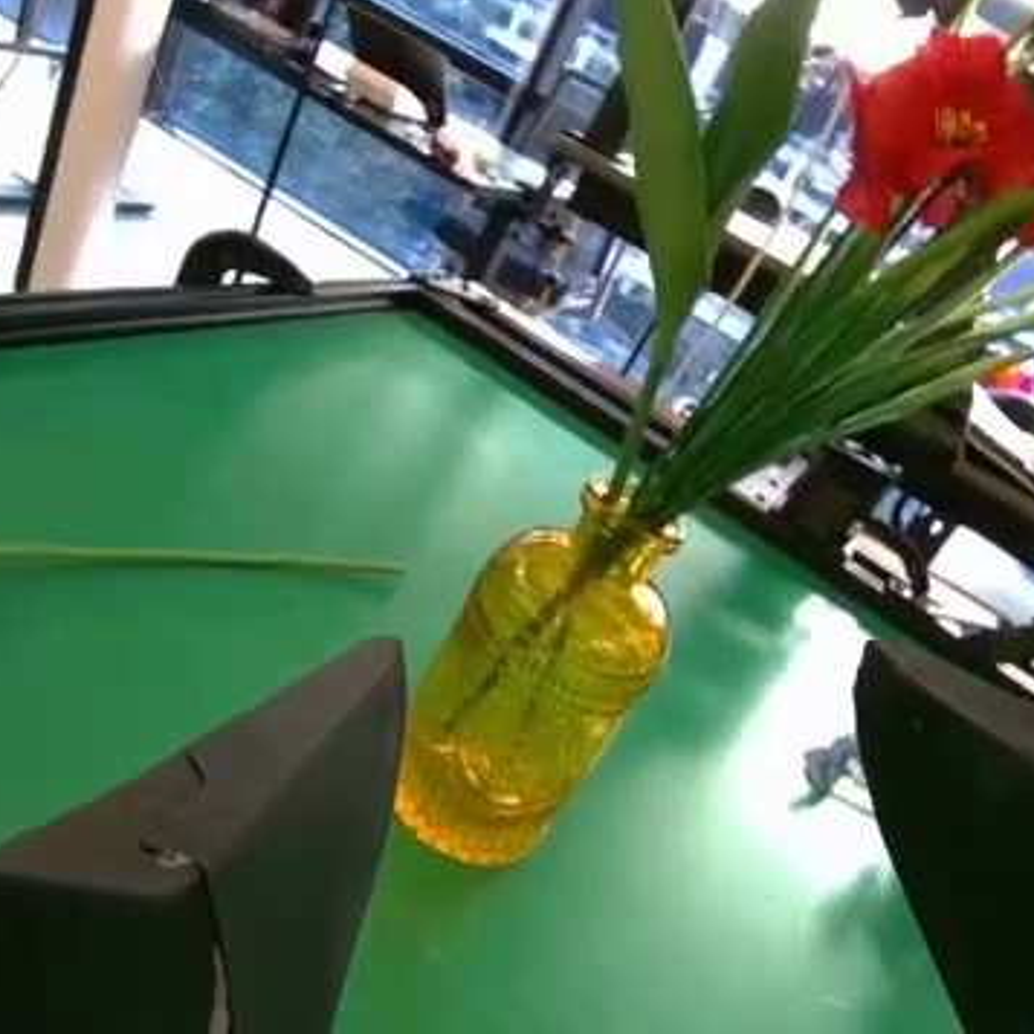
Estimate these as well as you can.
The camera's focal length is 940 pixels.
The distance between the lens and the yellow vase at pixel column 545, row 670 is 283mm.
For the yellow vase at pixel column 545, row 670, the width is 62mm.
